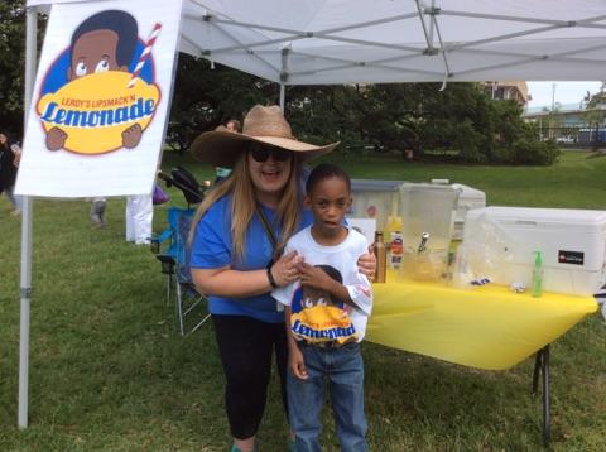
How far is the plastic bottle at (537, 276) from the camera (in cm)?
250.0
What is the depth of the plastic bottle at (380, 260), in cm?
275.8
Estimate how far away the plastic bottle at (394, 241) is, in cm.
314.5
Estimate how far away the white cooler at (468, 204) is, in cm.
340.4
